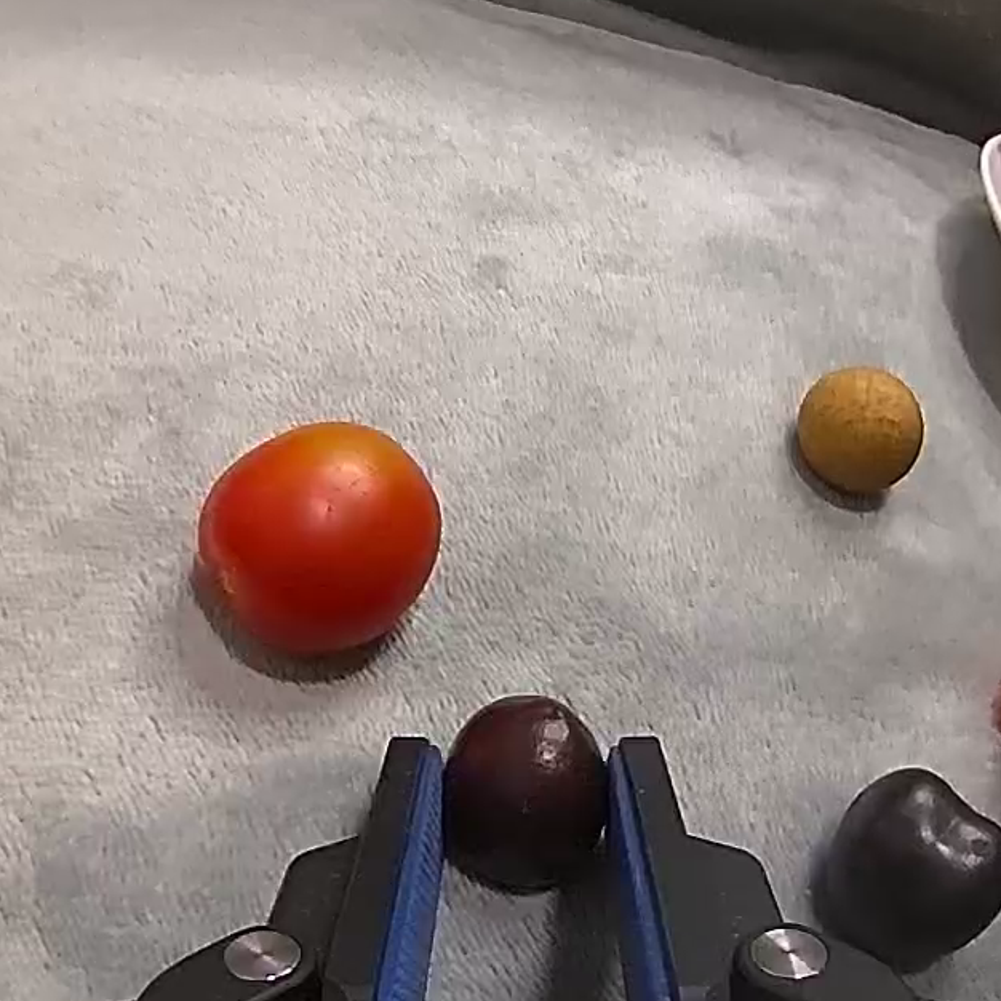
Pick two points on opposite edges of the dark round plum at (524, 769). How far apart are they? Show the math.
True size ≈ 2.5 cm
Edges: (524, 696), (524, 893)
Size in pixels = 893 - 696 = 197 px
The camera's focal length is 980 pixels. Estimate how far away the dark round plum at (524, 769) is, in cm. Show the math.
Distance from the camera = focal length * true size / size in pixels = 980 * 2.5 / 197 = 12.4 cm
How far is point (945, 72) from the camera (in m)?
0.310
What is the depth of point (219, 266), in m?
0.173
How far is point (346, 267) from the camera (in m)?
0.182
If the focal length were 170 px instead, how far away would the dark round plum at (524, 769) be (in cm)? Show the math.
Distance from the camera = focal length * true size / size in pixels = 170 * 2.5 / 197 = 2.2 cm
